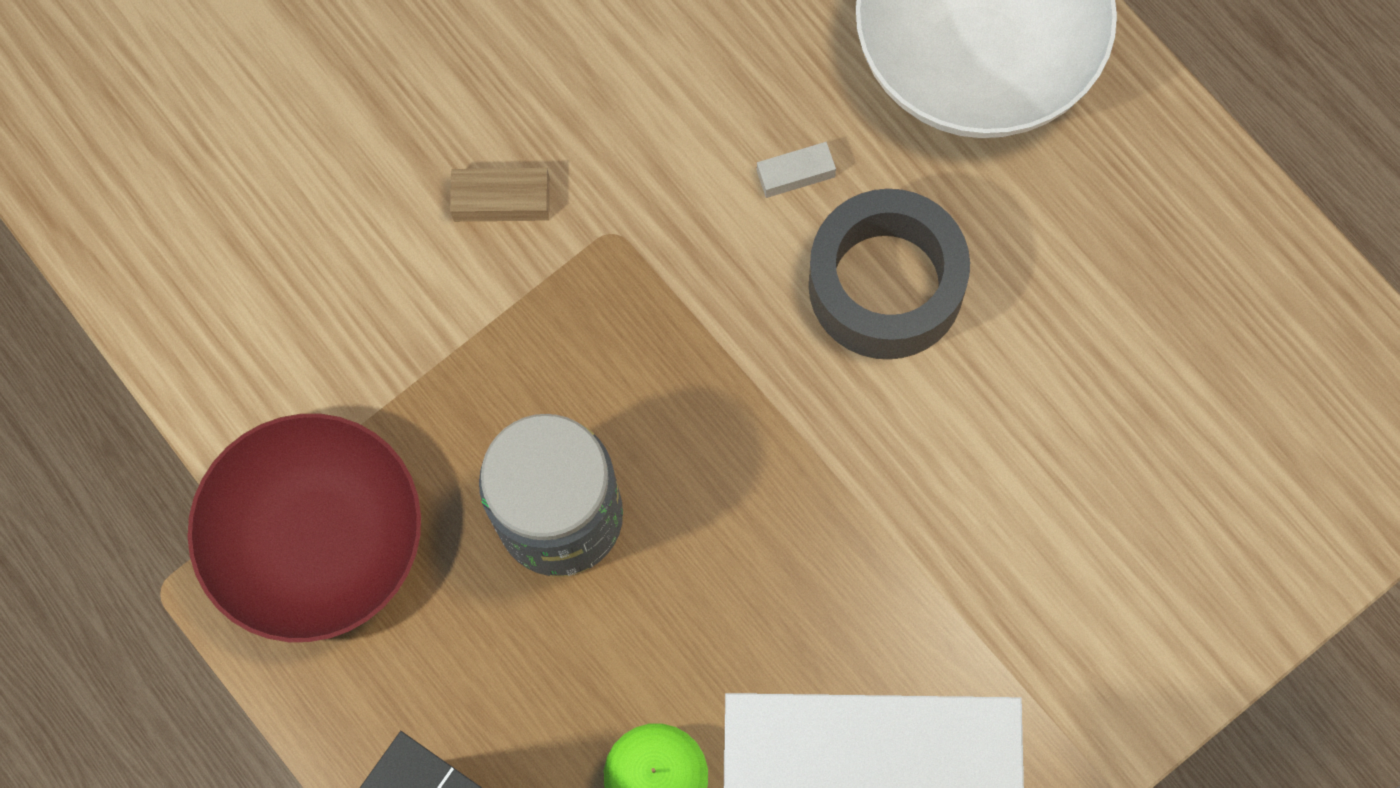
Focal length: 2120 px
Tell me the distance from the viewpoint to the jar near column 551, row 494. Write numbers in words.

one hundred thirty-seven centimetres

Find the depth of the spot at column 839, row 162. Write numbers in words.

one hundred fifty-six centimetres

Camera-to-block near column 796, row 169 range? Write numbers in words.

one hundred fifty-four centimetres

Looking at this photo, what's the depth of the spot at column 899, row 346? Write numbers in words.

one hundred forty-nine centimetres

Tell me the distance from the viewpoint to the spot at column 542, row 183. Write numbers in words.

one hundred fifty-four centimetres

Verify: the bowl near column 304, row 527 has smaller depth from the camera than the spot at column 1277, row 73.

yes

